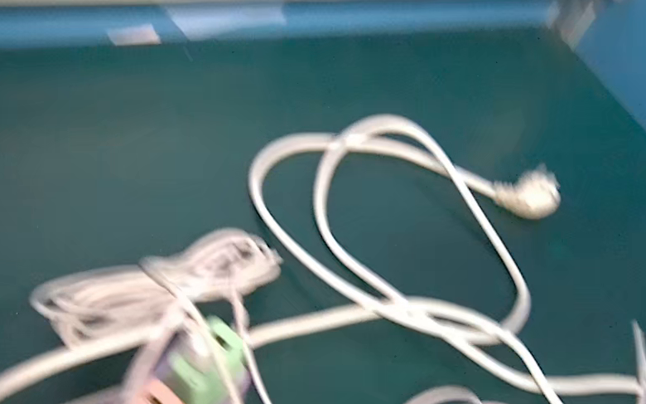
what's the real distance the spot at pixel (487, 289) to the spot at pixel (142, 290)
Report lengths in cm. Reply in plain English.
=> Going straight from the spot at pixel (487, 289) to the spot at pixel (142, 290) covers 27.8cm.
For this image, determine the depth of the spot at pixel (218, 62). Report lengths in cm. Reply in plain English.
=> The spot at pixel (218, 62) appears at a camera distance of 56.1cm.
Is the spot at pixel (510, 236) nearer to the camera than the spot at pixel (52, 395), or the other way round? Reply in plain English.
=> In this photo, of the spot at pixel (52, 395) and the spot at pixel (510, 236), the one closer to the camera is the spot at pixel (52, 395).
